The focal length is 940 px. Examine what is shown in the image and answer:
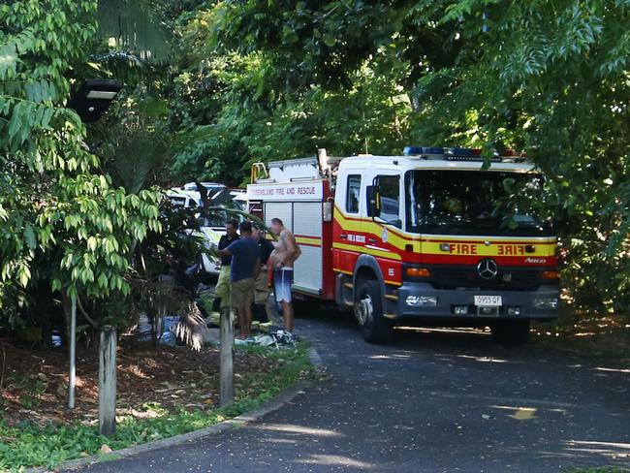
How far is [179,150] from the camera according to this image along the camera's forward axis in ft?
32.1

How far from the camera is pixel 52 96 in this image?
281 inches

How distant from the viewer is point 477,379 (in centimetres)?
1099

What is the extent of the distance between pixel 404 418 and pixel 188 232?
353cm

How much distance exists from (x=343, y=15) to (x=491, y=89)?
3.20 m

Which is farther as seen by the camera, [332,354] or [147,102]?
[332,354]

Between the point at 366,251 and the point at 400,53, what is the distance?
2.88 m

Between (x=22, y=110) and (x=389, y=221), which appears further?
(x=389, y=221)

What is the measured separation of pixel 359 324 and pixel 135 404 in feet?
20.7

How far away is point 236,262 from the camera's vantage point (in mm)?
13328

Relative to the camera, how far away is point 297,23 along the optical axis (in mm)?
11523

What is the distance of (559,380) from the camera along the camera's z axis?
1102 centimetres

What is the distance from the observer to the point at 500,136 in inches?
438

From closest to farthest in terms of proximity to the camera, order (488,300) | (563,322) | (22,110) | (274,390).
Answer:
(22,110) < (274,390) < (488,300) < (563,322)

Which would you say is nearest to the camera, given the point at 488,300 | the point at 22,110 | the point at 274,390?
the point at 22,110

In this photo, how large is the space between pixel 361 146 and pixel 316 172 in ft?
13.6

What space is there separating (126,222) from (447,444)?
3257 millimetres

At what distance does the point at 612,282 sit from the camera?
13.7 metres

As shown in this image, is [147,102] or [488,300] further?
[488,300]

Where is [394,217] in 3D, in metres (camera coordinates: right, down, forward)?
(1.10, -0.26, 12.92)

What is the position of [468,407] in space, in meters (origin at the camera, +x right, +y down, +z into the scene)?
(1.54, 1.72, 9.42)

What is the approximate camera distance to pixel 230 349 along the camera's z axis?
363 inches

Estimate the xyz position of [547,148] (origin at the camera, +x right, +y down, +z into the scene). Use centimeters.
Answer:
(221, -84, 895)
